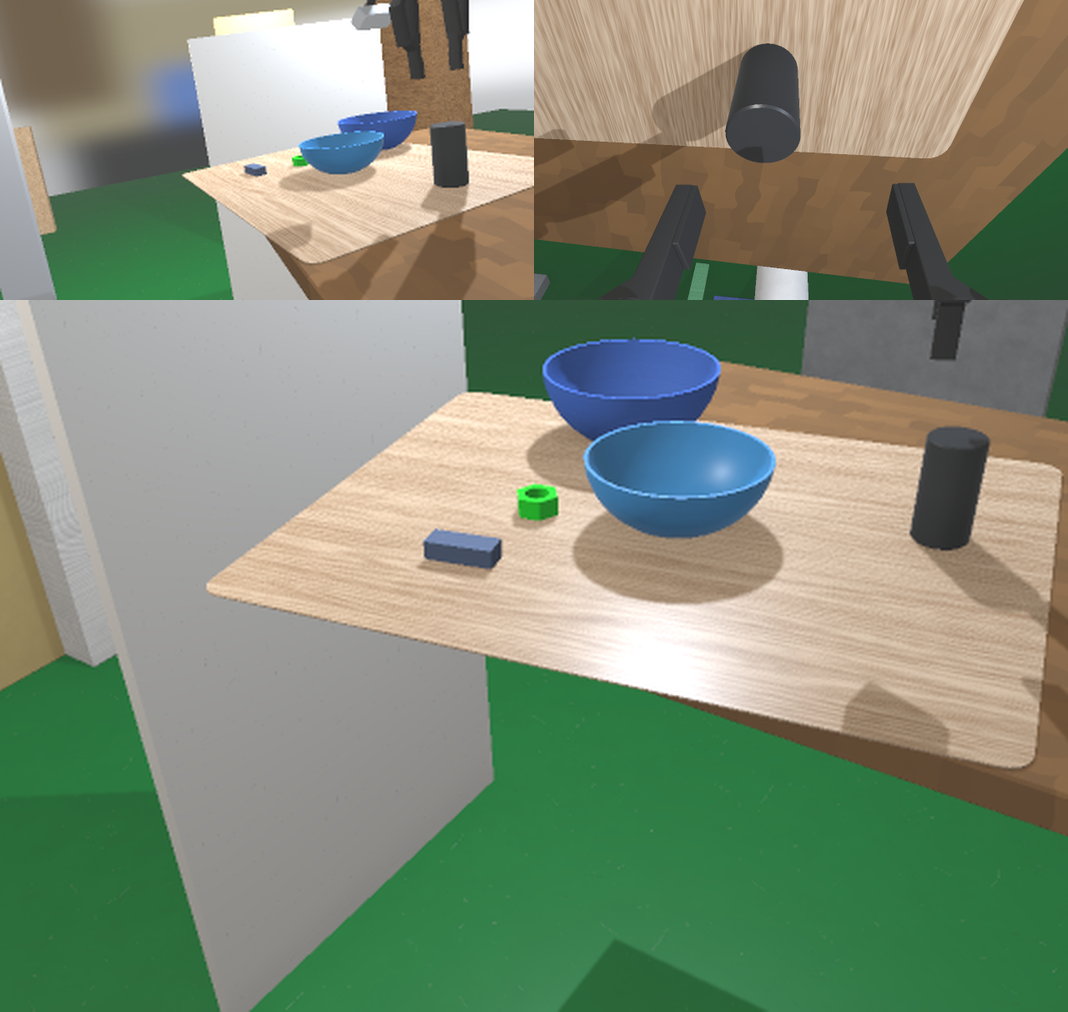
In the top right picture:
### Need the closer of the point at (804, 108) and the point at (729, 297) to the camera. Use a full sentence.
Measured from the camera, the closer of the point at (804, 108) and the point at (729, 297) is the point at (804, 108).

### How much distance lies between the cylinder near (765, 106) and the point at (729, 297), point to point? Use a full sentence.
As the crow flies, the cylinder near (765, 106) to the point at (729, 297) is 224.1 cm.

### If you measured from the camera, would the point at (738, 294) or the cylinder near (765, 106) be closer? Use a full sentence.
Between the point at (738, 294) and the cylinder near (765, 106), the one more in the foreground is the cylinder near (765, 106).

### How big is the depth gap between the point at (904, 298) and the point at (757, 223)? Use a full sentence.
From the viewpoint, the point at (904, 298) is farther than the point at (757, 223) by approximately 184.9 cm.

